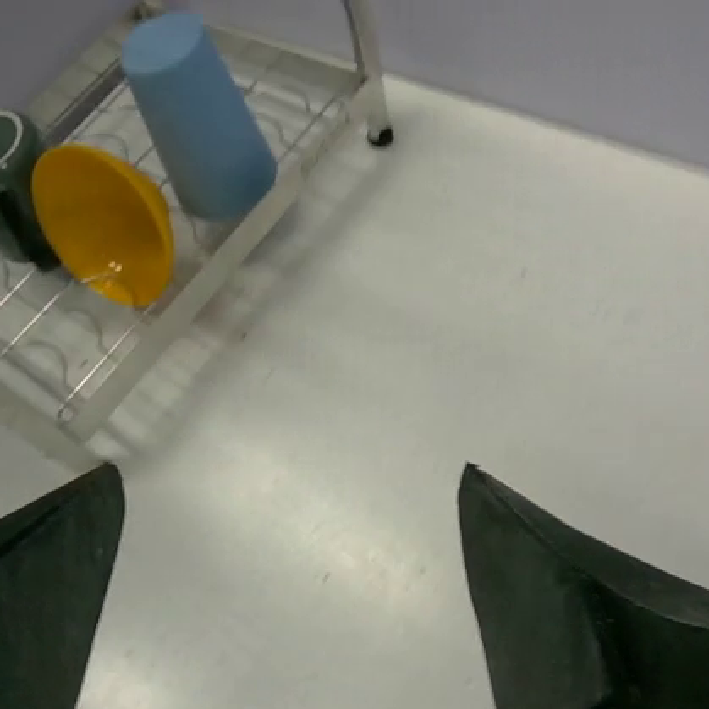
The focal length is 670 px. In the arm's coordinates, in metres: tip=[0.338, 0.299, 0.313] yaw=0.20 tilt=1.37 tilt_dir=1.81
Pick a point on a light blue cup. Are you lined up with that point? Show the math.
Light blue cup: pixel (214, 148)
Spot straight below the gripper: (413, 656)
Gap right in the image ~ -0.109 m
Gap up in the image ~ 0.333 m
Image right, in the arm's axes = (cos(yaw), sin(yaw)) = (cos(0.20), sin(0.20)) = (0.980, 0.199)
Image up, in the arm's axes = (-sin(yaw), cos(yaw)) = (-0.199, 0.980)
Move = gap right * image right + gap up * image up = -0.109 * (0.980, 0.199) + 0.333 * (-0.199, 0.980) = (-0.173, 0.305) m
Target = tip + move = (0.338, 0.299) + (-0.173, 0.305) = (0.165, 0.604) m
Length of the move = sqrt((-0.173)**2 + 0.305**2) = 0.351 m
Lined up (within 0.02 m)? 0.351 >= 0.02, so no
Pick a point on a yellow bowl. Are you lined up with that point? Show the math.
Yellow bowl: pixel (104, 215)
Spot straight below the gripper: (413, 656)
Gap right in the image ~ -0.201 m
Gap up in the image ~ 0.304 m
Image right, in the arm's axes = (cos(yaw), sin(yaw)) = (cos(0.20), sin(0.20)) = (0.980, 0.199)
Image up, in the arm's axes = (-sin(yaw), cos(yaw)) = (-0.199, 0.980)
Move = gap right * image right + gap up * image up = -0.201 * (0.980, 0.199) + 0.304 * (-0.199, 0.980) = (-0.257, 0.258) m
Target = tip + move = (0.338, 0.299) + (-0.257, 0.258) = (0.081, 0.557) m
Length of the move = sqrt((-0.257)**2 + 0.258**2) = 0.364 m
Lined up (within 0.02 m)? 0.364 >= 0.02, so no
